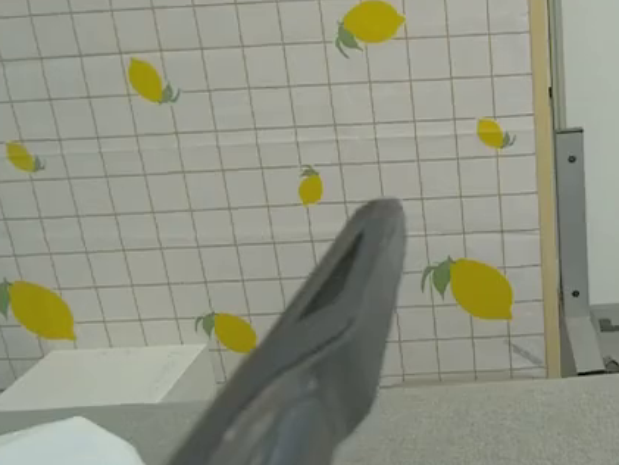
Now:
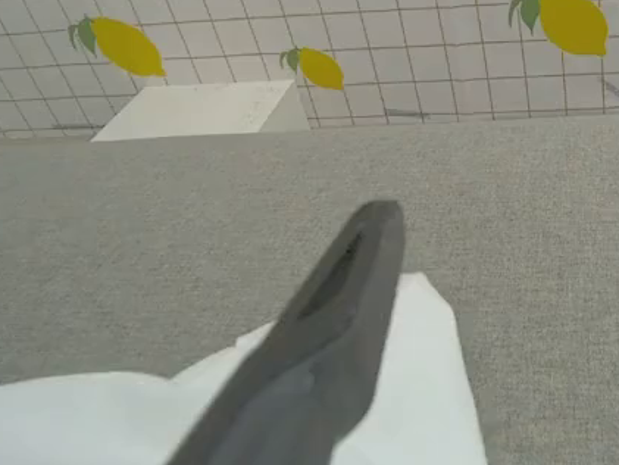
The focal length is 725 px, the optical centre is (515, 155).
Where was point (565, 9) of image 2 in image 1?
[473, 277]
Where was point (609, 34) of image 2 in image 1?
[514, 299]
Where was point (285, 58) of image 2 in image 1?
[201, 322]
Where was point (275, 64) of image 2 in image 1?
[190, 328]
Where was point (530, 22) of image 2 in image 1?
[440, 288]
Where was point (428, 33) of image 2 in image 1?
hidden
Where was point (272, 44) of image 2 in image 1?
[189, 309]
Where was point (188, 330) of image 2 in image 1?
out of view
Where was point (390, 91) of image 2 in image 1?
hidden
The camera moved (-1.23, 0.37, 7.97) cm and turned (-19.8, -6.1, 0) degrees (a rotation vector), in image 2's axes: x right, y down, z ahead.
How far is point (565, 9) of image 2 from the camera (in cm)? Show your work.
In image 1: (473, 277)
Lens distortion: small
With the camera's turn undone = (473, 277) rotated by (19.8, 6.1, 0) degrees = (551, 24)
Disparity in y = 24 - 9 = 15 px
Pixels from centre = 24 - 155 = -131 px
Depth = (focal length · move down - pixels from centre · move ahead) / disparity = (725 · 0.37 - (-131) · 7.97) / 15 = (268.25 - (-1044.07)) / 15 = 1312.32 / 15 = 87.5 cm
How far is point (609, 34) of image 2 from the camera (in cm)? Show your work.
In image 1: (514, 299)
Lens distortion: small
With the camera's turn undone = (514, 299) rotated by (19.8, 6.1, 0) degrees = (592, 46)
Disparity in x = 592 - 609 = -17 px
Pixels from centre = 592 - 515 = 77 px
Depth = (focal length · move right - pixels from centre · move ahead) / disparity = (725 · (-1.23) - 77 · 7.97) / (-17) = (-891.75 - 613.69) / (-17) = -1505.44 / (-17) = 88.6 cm
